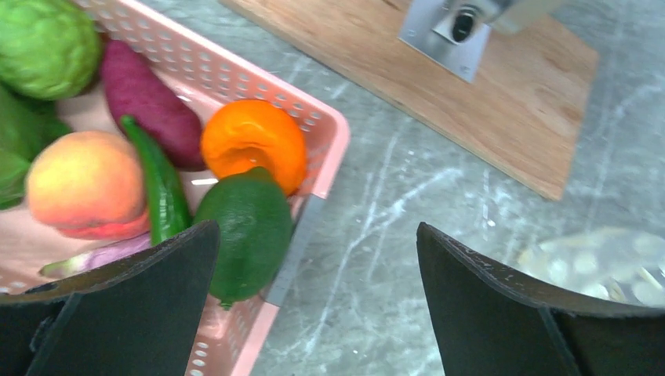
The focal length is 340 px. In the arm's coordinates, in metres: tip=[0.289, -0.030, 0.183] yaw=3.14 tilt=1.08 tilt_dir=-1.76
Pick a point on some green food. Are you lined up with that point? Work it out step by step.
Green food: pixel (245, 203)
Spot straight below the gripper: (285, 233)
Offset right in the picture: about -0.026 m
Offset up in the picture: about 0.018 m
Picture right, in the arm's axes = (cos(yaw), sin(yaw)) = (cos(3.14), sin(3.14)) = (-1.000, 0.002)
Picture up, in the arm's axes = (-sin(yaw), cos(yaw)) = (-0.002, -1.000)
Move = offset right * picture right + offset up * picture up = -0.026 * (-1.000, 0.002) + 0.018 * (-0.002, -1.000) = (0.026, -0.018) m
Goal = tip + move = (0.289, -0.030) + (0.026, -0.018) = (0.315, -0.048) m
Length of the move = sqrt(0.026^2 + (-0.018)^2) = 0.032 m
Lined up (within 0.02 m)? 0.032 >= 0.02, so no
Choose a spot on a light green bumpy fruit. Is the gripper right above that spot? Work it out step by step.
Light green bumpy fruit: pixel (49, 37)
Spot straight below the gripper: (285, 233)
Offset right in the picture: about -0.150 m
Offset up in the picture: about 0.123 m
Picture right, in the arm's axes = (cos(yaw), sin(yaw)) = (cos(3.14), sin(3.14)) = (-1.000, 0.002)
Picture up, in the arm's axes = (-sin(yaw), cos(yaw)) = (-0.002, -1.000)
Move = offset right * picture right + offset up * picture up = -0.150 * (-1.000, 0.002) + 0.123 * (-0.002, -1.000) = (0.150, -0.123) m
Goal = tip + move = (0.289, -0.030) + (0.150, -0.123) = (0.439, -0.153) m
Length of the move = sqrt(0.150^2 + (-0.123)^2) = 0.194 m
Lined up (within 0.02 m)? 0.194 >= 0.02, so no
